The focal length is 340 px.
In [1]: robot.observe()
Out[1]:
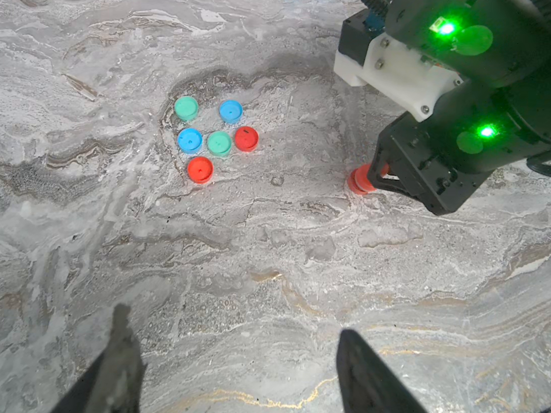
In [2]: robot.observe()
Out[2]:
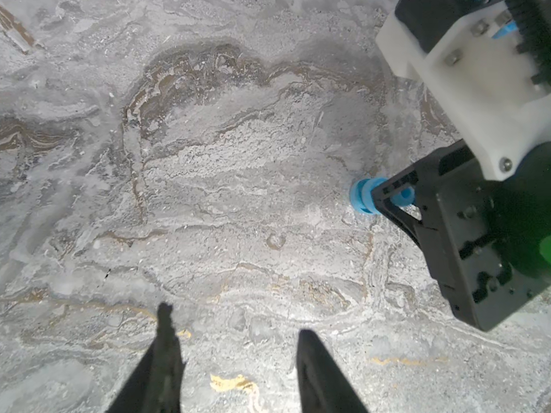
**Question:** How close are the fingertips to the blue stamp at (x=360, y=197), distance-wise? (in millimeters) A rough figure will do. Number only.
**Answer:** 194

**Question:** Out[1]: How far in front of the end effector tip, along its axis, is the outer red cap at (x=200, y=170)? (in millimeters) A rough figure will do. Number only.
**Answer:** 245

